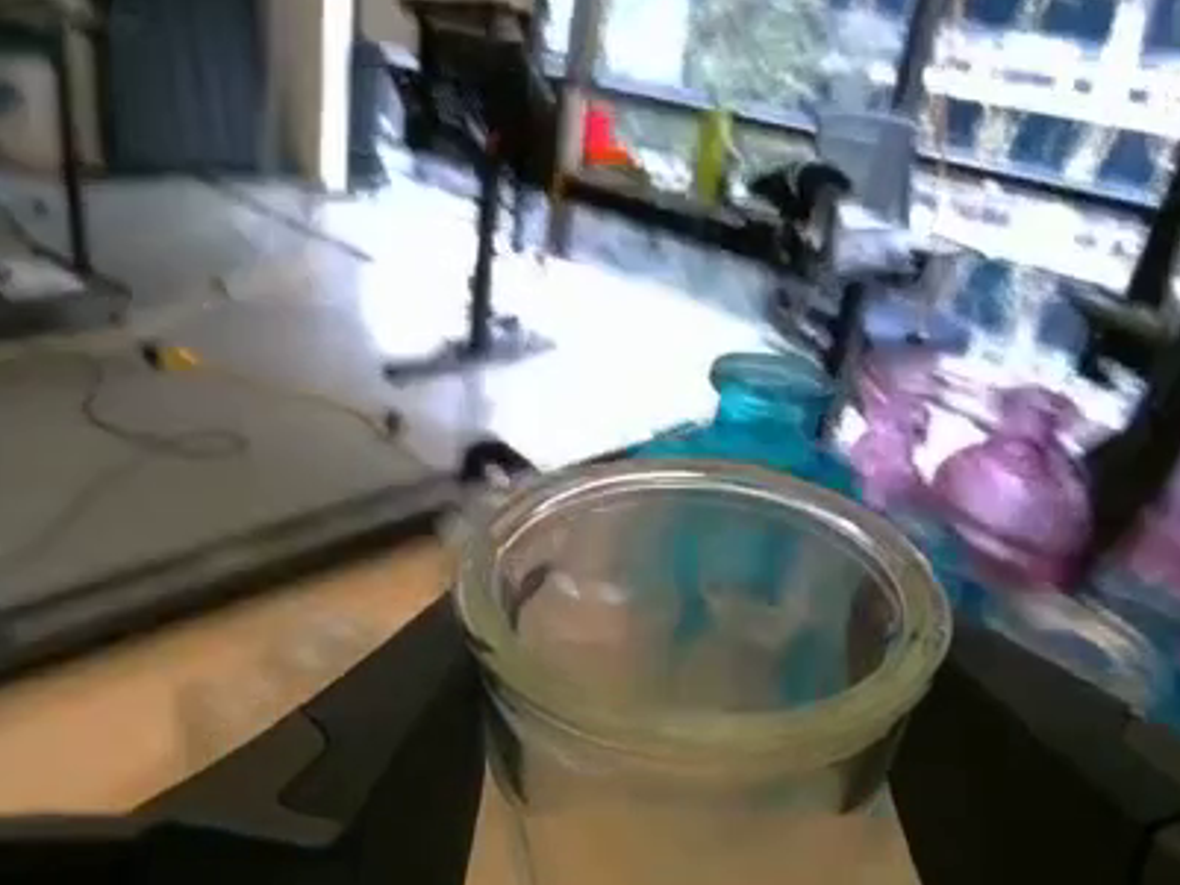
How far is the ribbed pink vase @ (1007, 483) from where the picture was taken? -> Roughly 35.8 centimeters from the viewpoint.
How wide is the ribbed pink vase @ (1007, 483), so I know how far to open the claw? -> 5.4 centimeters, roughly.
